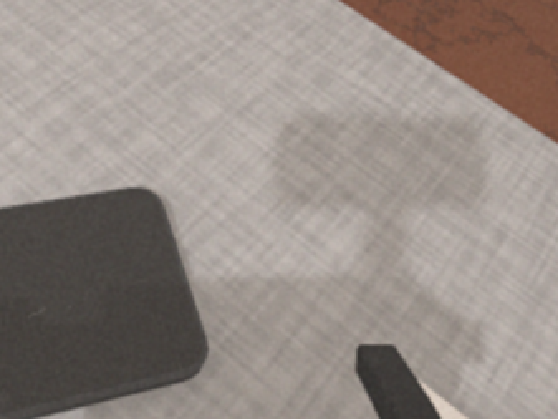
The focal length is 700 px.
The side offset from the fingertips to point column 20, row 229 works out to 4.3 cm left.
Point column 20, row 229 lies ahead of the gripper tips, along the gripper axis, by 7.1 cm.
